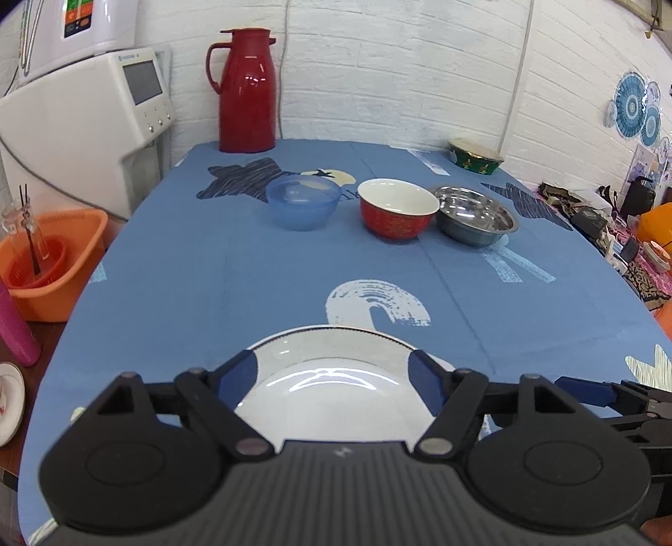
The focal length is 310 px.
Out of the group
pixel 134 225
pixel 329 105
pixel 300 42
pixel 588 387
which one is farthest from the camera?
pixel 329 105

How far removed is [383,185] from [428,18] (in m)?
0.57

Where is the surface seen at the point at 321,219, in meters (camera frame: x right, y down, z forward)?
(-0.033, -0.076, 0.398)

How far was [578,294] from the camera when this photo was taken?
0.38 m

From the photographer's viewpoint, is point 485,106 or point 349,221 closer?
point 349,221

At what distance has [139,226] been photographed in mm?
369

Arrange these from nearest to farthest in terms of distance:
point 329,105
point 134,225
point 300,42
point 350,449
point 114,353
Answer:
point 350,449, point 114,353, point 134,225, point 300,42, point 329,105

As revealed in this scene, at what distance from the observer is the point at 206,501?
4.1 cm

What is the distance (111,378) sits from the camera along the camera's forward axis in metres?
0.20

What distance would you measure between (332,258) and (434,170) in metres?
0.45

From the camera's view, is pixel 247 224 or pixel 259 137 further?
pixel 259 137

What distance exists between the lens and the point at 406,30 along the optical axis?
1.951 ft

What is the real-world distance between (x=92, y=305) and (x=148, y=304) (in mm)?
75

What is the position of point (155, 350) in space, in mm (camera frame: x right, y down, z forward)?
(-167, 62, 231)

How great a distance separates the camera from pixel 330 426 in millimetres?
192

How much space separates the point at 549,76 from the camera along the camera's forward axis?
68.2cm

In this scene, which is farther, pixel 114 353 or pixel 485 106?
pixel 485 106

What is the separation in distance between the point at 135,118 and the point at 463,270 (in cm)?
62.9

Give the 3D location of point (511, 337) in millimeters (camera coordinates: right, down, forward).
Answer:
(174, 62, 296)

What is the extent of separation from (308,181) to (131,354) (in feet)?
1.07

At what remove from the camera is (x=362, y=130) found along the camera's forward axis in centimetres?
76.7

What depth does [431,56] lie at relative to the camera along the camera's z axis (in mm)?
649

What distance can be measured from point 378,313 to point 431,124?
0.70 meters
